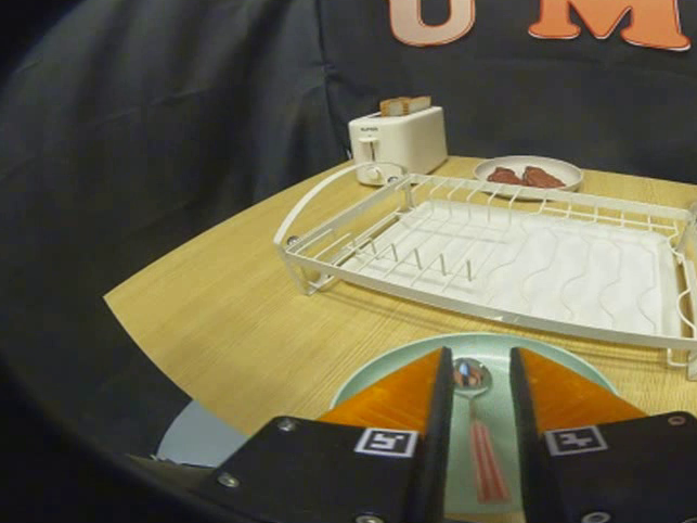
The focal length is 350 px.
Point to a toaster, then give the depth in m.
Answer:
(400, 137), 0.599 m

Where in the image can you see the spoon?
[478, 435]

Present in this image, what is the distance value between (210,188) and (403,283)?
0.815 m

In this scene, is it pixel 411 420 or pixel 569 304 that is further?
pixel 569 304

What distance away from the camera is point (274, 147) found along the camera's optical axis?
1.050 metres

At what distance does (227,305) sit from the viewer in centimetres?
41.9

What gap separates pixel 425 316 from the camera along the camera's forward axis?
1.136 ft

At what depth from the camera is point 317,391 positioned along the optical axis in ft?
0.941

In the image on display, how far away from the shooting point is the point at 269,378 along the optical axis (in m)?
0.307

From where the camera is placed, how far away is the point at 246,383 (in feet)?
0.995

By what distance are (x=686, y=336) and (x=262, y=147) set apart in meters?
1.125

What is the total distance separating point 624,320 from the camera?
0.830 ft

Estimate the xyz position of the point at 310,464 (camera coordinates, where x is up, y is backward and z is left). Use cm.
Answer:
(-5.5, -6.9, 1.4)

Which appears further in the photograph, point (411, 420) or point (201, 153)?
point (201, 153)

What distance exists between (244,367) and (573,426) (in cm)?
30.9

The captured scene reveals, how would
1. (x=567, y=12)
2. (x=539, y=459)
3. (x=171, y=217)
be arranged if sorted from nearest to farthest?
(x=539, y=459) < (x=567, y=12) < (x=171, y=217)

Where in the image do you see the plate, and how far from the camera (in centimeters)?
[481, 346], 25.9 centimeters

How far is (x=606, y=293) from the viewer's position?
29.1 centimetres

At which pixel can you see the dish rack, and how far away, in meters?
(514, 262), 0.383 meters

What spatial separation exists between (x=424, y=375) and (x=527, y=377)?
0.038 meters

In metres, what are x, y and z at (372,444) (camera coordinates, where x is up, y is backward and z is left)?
(-0.052, -0.076, -0.001)
